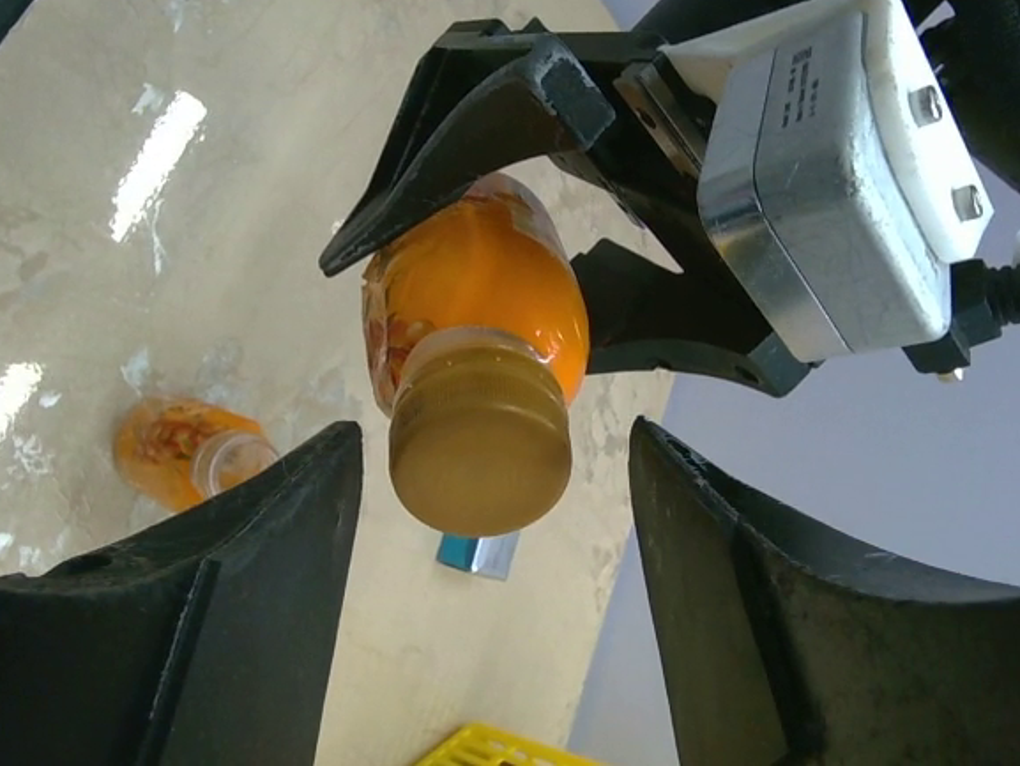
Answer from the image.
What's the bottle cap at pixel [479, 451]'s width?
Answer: about 3.8 centimeters
